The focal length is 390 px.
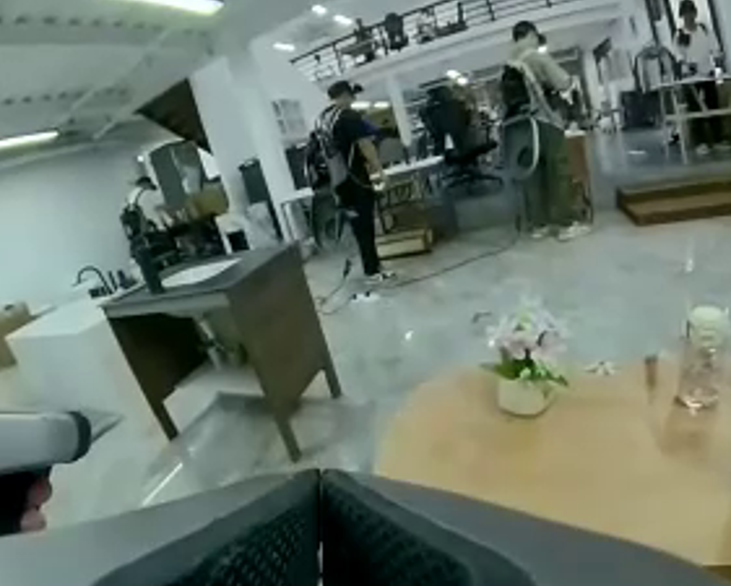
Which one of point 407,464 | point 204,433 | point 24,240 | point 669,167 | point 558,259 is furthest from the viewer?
point 24,240

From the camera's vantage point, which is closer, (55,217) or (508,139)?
(508,139)

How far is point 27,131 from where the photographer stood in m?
3.355

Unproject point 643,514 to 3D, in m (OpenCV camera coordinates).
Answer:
(0.416, 0.325, 0.481)

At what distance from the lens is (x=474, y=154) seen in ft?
13.182

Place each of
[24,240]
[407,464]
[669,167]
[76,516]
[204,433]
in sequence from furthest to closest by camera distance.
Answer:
[24,240] → [669,167] → [204,433] → [76,516] → [407,464]

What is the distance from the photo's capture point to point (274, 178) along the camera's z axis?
427.5 cm

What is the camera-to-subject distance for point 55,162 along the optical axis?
4.287 m

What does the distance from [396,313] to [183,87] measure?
14.480 ft

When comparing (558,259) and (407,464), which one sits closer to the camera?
(407,464)

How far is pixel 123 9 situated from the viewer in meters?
2.491

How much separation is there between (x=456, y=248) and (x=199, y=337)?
7.473 ft

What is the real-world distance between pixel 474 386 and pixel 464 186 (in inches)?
145.95

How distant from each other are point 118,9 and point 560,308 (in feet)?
12.976

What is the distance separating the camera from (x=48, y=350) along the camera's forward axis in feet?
7.096

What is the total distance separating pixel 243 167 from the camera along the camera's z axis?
461.1 centimetres

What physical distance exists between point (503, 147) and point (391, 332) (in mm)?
1723

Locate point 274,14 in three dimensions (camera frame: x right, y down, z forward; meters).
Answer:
(-0.923, -2.979, 3.574)

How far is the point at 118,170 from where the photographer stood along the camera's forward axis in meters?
4.933

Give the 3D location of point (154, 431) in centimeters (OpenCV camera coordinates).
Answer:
(-109.8, 73.9, 183.9)

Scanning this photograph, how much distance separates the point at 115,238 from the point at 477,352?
5269 millimetres

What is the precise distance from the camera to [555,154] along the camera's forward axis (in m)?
2.712

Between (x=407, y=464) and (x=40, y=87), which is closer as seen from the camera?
(x=407, y=464)
